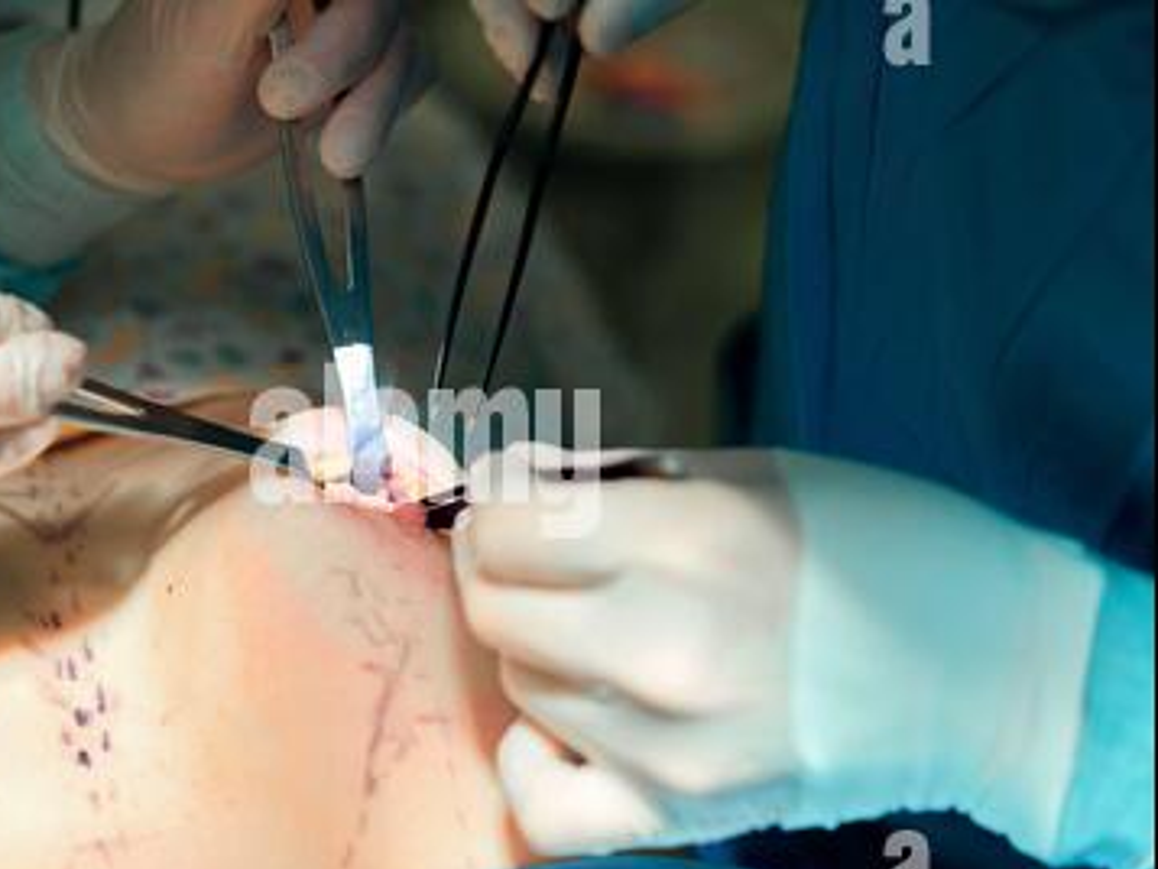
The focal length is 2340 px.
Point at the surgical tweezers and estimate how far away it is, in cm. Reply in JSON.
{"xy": [170, 426], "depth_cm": 77.1}
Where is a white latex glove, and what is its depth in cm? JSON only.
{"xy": [780, 656], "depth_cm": 67.1}
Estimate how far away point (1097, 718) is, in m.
0.673
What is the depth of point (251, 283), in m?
1.000
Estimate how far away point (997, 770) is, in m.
0.681
